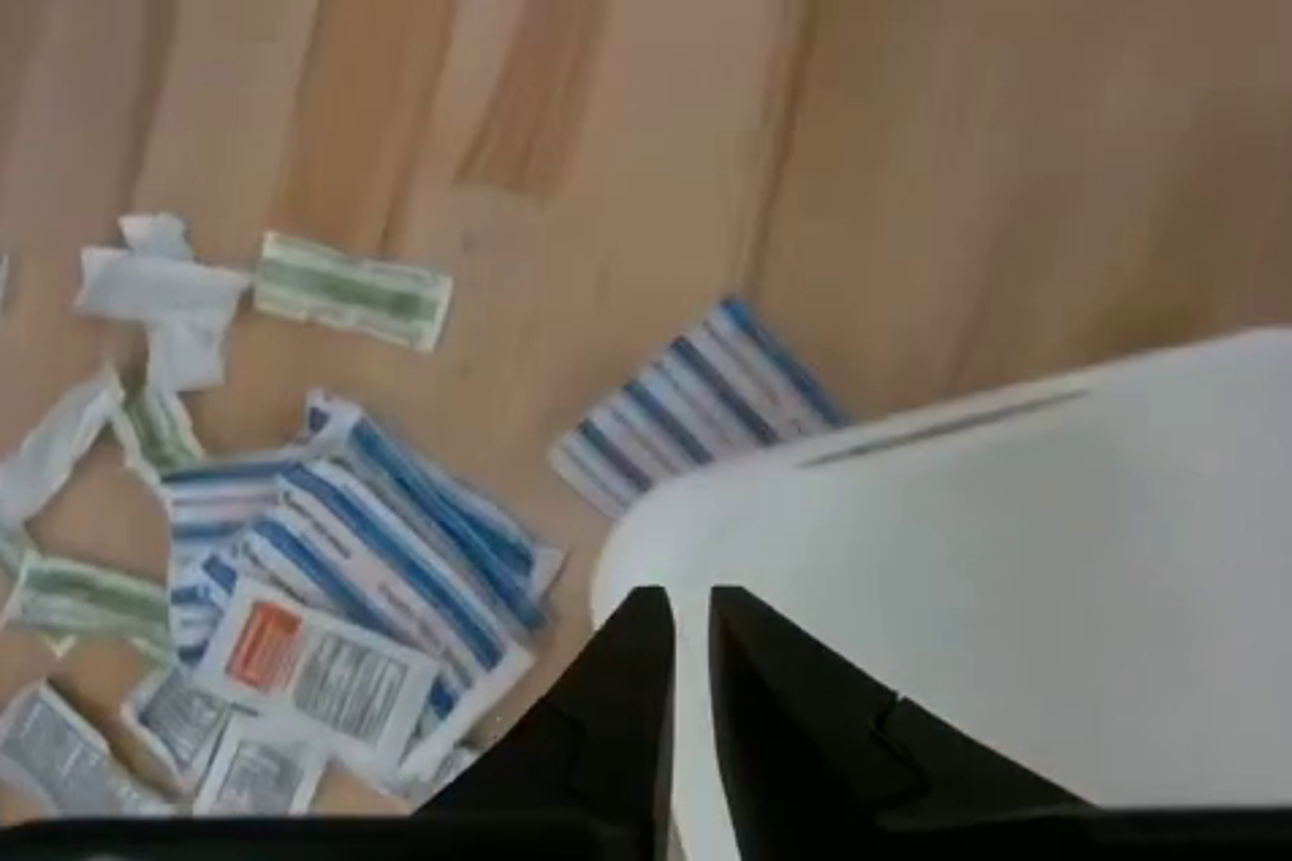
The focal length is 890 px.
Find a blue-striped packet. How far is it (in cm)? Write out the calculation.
Pixel: (726, 397)
Edge pixels: (602, 509), (791, 355)
Apparent size = sqrt((791 - 602)**2 + (509 - 355)**2) = 244 px
Actual size ~ 6.4 cm
Distance = focal length * actual size / apparent size = 890 * 6.4 / 244 = 23.3 cm
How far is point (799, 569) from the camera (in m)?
0.21
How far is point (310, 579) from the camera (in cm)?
23.7
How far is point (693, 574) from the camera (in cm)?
21.3
